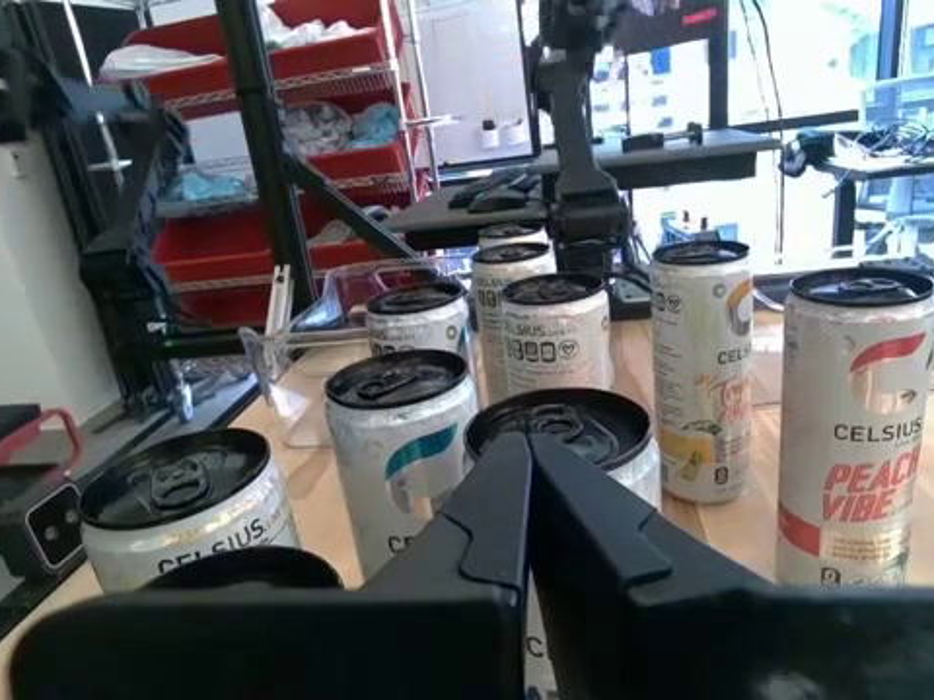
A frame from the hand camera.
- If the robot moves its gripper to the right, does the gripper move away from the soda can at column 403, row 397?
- Yes
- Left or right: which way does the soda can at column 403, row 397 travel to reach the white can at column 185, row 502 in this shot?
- Left
